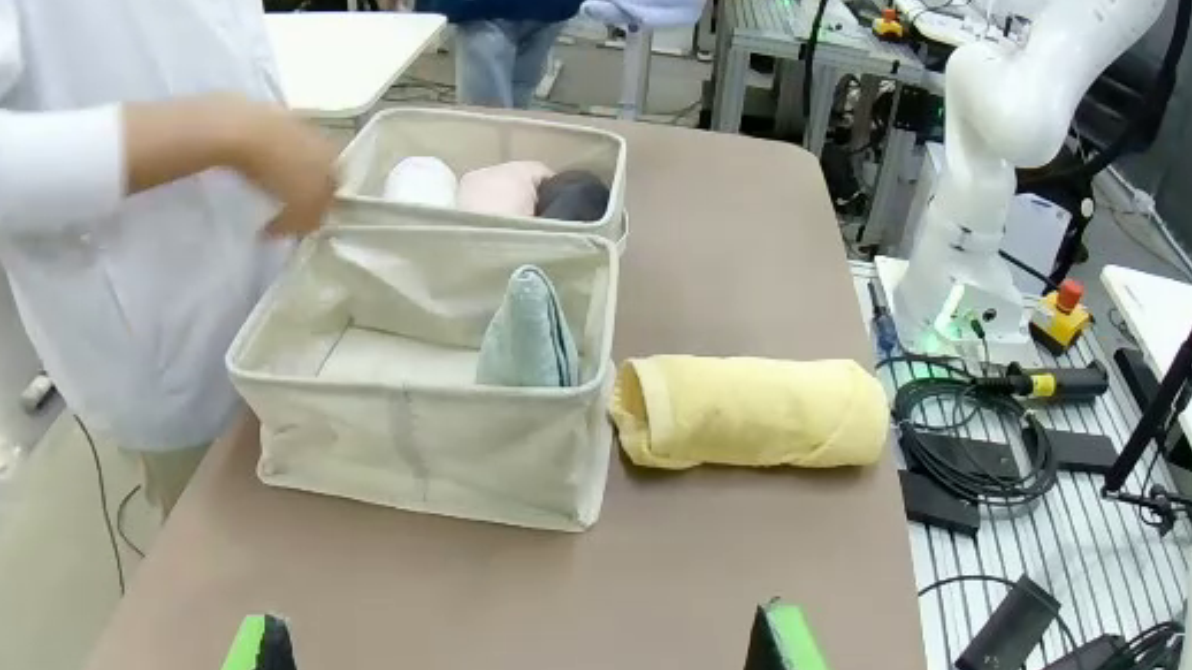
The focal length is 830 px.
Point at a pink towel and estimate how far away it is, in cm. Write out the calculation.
Pixel: (495, 189)
Endpoints: (459, 189), (537, 189)
Span in the image = 537 − 459 = 78 px
Actual span ≈ 8.6 cm
Distance = focal length × actual span ÷ span in the image = 830 × 8.6 ÷ 78 = 91.5 cm
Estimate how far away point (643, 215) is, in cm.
100.1
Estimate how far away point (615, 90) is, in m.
3.737
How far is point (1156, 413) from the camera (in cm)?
66.4
